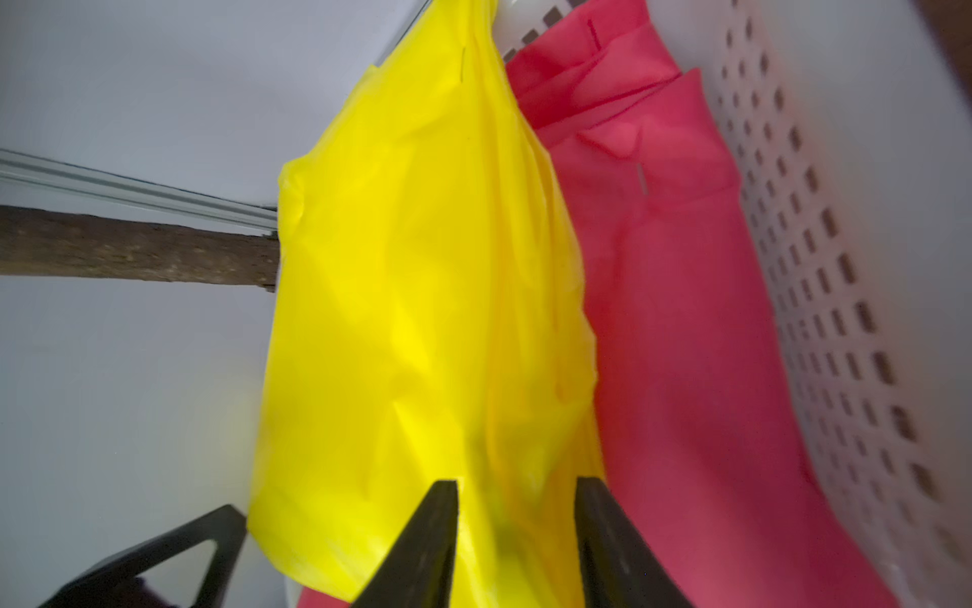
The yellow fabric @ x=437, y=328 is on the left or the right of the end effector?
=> left
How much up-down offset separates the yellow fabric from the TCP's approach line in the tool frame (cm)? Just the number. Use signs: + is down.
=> -3.4
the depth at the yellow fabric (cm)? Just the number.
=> 10.8
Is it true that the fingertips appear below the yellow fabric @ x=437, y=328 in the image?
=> yes
